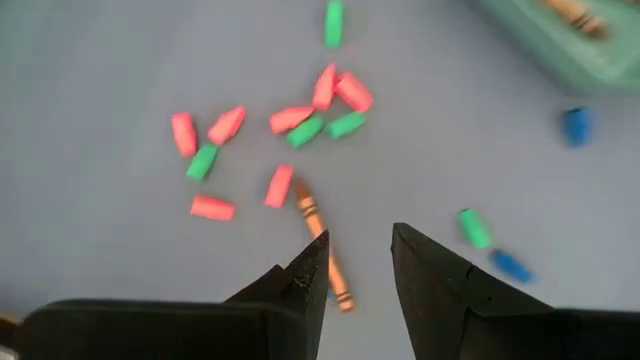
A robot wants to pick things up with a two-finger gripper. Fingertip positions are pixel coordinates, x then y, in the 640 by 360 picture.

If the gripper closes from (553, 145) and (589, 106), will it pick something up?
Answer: No

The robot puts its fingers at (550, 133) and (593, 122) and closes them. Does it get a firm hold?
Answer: Yes

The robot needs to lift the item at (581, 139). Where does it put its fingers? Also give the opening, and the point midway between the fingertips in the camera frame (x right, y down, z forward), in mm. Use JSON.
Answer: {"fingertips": [[549, 135], [594, 122]], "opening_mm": 30, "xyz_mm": [161, -36, 208]}

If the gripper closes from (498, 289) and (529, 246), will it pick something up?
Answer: Yes

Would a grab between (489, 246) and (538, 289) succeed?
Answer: No

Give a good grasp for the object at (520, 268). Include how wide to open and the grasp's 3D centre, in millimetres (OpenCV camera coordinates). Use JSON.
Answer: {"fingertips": [[493, 290], [534, 244]], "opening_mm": 42, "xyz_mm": [131, 58, 220]}

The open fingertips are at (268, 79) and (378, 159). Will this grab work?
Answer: No

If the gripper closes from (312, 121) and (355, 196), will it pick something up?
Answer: No

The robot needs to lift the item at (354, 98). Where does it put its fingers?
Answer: [[265, 154], [379, 73]]

